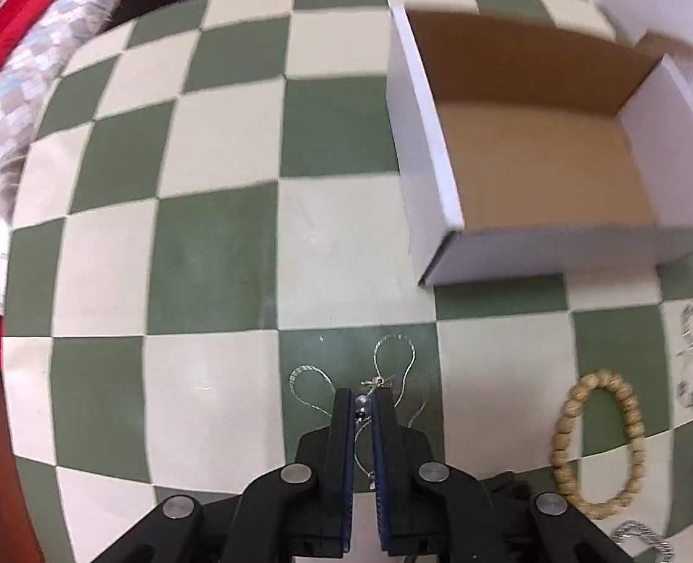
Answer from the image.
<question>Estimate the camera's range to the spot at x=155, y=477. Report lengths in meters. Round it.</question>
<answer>0.16 m</answer>
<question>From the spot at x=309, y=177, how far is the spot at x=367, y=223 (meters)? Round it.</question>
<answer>0.04 m</answer>
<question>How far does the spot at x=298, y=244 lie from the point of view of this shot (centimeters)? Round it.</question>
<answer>19 cm</answer>
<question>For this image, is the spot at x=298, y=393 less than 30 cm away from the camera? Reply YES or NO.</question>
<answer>YES</answer>
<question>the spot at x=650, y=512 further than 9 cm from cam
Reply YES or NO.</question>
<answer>YES</answer>
